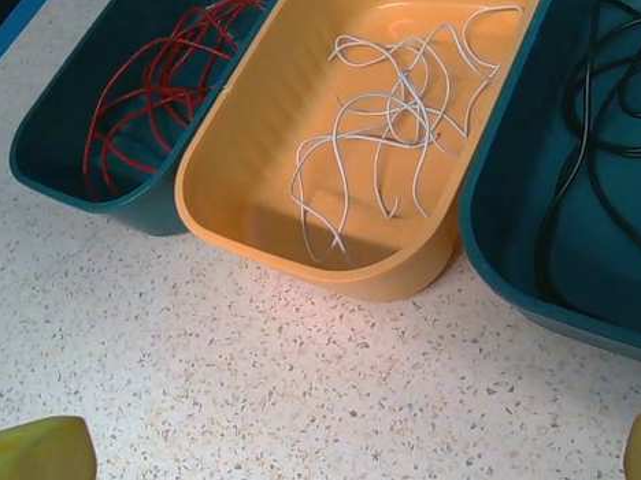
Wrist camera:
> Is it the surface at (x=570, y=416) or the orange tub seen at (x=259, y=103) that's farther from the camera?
The orange tub seen at (x=259, y=103).
